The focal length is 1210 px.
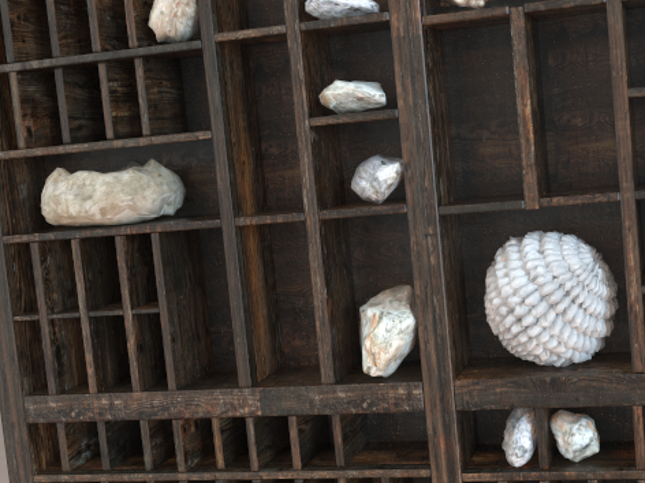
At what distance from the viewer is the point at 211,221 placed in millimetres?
586

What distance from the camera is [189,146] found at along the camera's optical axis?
0.64m

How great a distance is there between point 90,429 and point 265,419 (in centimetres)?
11

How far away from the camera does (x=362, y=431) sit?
0.62 m

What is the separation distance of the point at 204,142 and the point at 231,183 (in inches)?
2.4

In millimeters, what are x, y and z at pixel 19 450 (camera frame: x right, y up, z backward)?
(-158, -109, -631)

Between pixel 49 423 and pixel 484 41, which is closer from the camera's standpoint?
pixel 484 41

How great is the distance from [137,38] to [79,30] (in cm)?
5

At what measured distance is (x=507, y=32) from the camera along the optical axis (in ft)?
1.93

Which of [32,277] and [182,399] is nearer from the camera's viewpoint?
[182,399]

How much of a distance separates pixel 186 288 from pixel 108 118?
0.31 feet

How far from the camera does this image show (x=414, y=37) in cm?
55

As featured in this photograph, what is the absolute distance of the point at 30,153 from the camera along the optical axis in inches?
24.0

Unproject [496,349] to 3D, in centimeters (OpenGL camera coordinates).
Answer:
(9, -5, -61)

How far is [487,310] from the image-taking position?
56 centimetres

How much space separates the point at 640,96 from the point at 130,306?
26 centimetres

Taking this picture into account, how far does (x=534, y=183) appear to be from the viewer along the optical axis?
540 millimetres

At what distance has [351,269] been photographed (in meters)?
0.62

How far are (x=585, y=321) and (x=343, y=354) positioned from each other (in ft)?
0.40

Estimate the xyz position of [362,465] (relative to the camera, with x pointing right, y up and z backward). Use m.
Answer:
(0.02, -0.11, -0.59)

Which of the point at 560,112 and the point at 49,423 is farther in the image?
the point at 49,423
